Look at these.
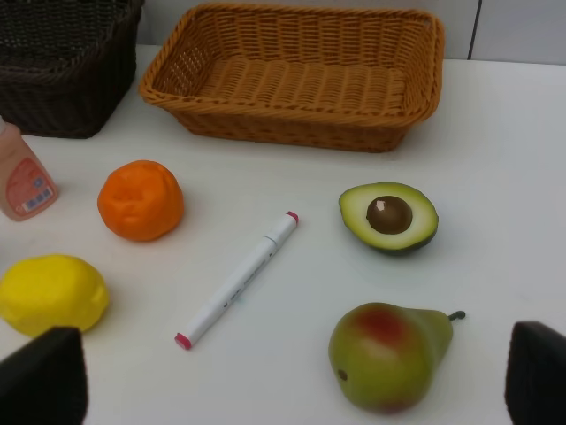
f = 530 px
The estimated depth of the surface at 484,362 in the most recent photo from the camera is 38 cm.
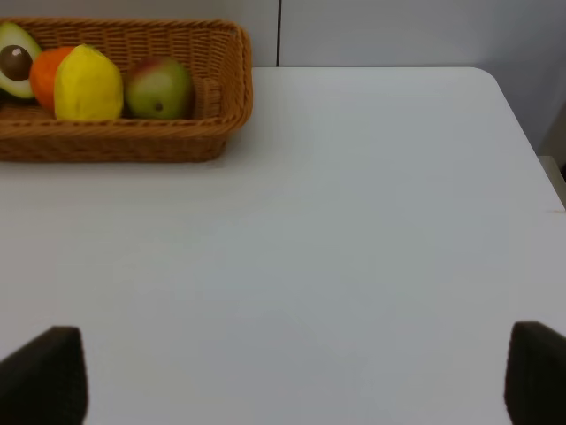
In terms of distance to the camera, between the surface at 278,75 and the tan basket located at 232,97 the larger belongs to the surface at 278,75.
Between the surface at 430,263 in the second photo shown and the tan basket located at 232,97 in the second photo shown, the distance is 27 cm.
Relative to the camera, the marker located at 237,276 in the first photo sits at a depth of 44 cm.
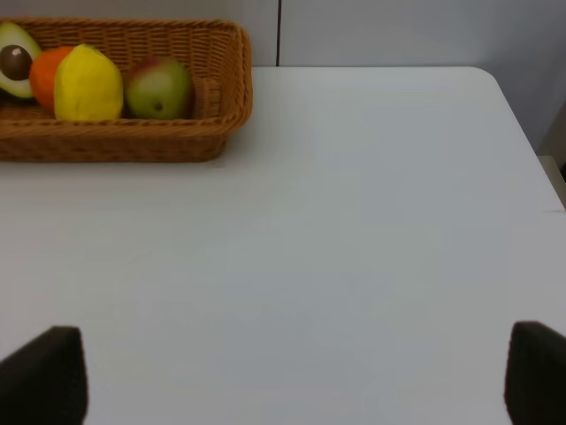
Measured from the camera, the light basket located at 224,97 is 61 cm away.
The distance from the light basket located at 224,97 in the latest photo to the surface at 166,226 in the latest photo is 19 cm.
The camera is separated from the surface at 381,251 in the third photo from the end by 46 cm.
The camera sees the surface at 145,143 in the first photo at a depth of 58 cm.
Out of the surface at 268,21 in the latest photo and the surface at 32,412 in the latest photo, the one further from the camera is the surface at 268,21 in the latest photo.
